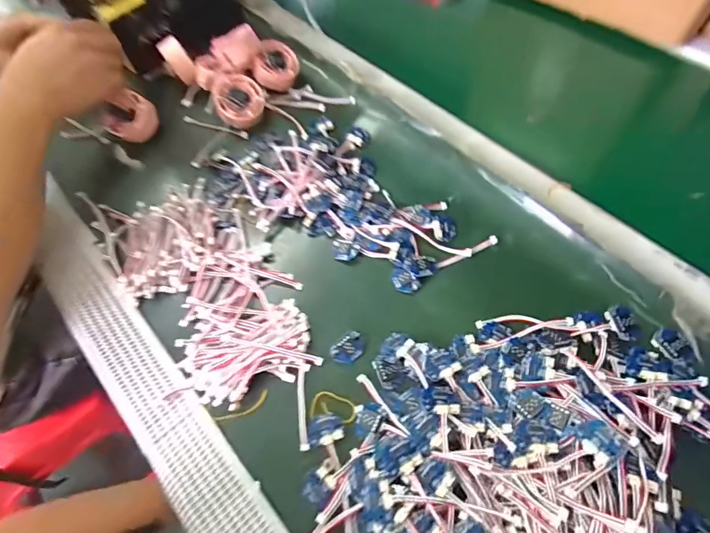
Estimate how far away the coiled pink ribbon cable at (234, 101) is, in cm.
50.2
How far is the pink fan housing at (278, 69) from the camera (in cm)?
52.6
